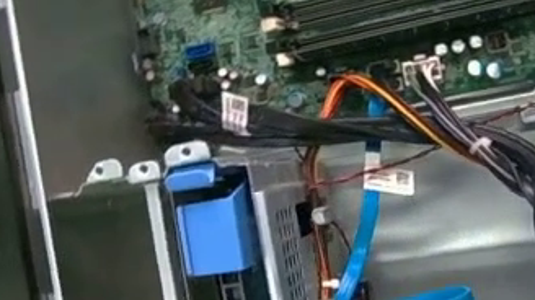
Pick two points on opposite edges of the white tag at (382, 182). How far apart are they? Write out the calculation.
Physical size ~ 2.4 cm
Opposite edges: (364, 182), (413, 182)
Size in pixels = 413 - 364 = 49 px
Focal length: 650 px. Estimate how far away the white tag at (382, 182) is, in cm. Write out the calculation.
Distance from the camera = focal length * physical size / size in pixels = 650 * 2.4 / 49 = 31.8 cm
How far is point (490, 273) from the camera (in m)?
0.360
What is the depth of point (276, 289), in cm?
23.9
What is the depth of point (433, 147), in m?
0.310
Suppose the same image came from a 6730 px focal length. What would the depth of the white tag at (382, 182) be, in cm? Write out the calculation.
Distance from the camera = focal length * physical size / size in pixels = 6730 * 2.4 / 49 = 329.6 cm
